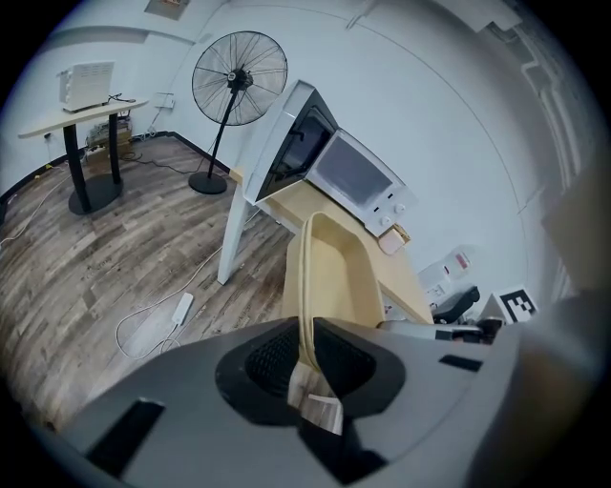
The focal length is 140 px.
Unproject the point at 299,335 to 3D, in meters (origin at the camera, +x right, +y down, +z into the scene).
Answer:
(-0.005, 0.072, 0.105)

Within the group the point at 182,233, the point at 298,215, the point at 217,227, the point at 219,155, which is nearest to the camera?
the point at 298,215

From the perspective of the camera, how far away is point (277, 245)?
1378mm

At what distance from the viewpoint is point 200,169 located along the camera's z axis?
1408mm

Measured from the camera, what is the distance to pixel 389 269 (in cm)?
54.3

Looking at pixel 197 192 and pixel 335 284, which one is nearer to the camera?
pixel 335 284

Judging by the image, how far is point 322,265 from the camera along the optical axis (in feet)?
0.620

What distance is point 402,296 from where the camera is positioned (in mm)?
468

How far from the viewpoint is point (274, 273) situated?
1178mm

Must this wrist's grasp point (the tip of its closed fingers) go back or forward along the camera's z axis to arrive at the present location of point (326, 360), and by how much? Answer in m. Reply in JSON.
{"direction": "back", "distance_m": 0.021}

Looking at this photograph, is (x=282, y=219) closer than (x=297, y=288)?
No

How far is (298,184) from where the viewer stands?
53.8cm

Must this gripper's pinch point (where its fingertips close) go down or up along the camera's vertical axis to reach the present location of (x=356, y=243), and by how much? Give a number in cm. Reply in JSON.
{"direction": "up", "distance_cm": 5.8}

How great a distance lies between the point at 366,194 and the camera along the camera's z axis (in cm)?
56.8

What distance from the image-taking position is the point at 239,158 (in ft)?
4.747

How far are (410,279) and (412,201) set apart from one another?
381 mm

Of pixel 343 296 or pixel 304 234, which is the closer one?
pixel 304 234

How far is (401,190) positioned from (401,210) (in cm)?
8.2

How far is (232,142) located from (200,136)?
24.61 inches

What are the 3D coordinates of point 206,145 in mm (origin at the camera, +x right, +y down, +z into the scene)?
(-1298, -1334, 1446)

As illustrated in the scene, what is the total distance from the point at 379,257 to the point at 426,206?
44.23 inches

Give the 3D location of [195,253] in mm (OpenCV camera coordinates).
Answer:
(-799, 48, 898)

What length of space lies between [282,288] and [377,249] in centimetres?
80.2

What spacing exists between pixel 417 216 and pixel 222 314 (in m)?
1.822

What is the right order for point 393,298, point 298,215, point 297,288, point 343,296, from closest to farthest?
point 297,288, point 343,296, point 298,215, point 393,298

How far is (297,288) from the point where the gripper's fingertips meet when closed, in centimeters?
2.6

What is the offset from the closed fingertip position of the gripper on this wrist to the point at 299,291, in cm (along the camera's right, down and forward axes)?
(-1.3, -1.5, 0.9)
